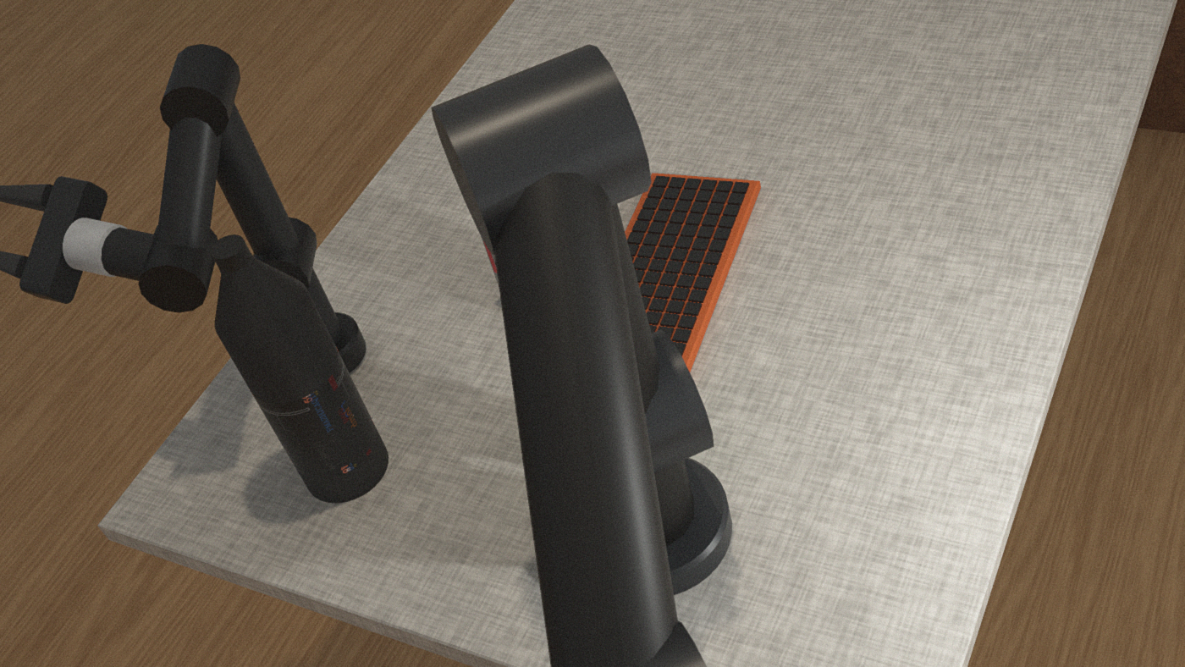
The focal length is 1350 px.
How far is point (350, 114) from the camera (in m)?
3.274
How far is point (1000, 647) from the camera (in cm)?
199.4
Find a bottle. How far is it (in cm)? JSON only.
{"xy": [296, 375], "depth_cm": 121.1}
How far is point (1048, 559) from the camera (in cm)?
207.7
